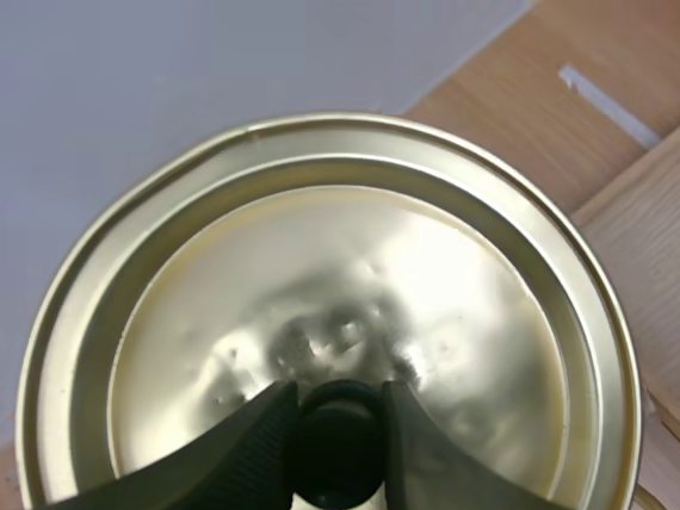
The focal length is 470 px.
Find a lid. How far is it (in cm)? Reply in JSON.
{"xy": [316, 249], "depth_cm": 15.1}
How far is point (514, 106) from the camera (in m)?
0.344
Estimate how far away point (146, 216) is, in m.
0.145
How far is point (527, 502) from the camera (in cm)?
6.4
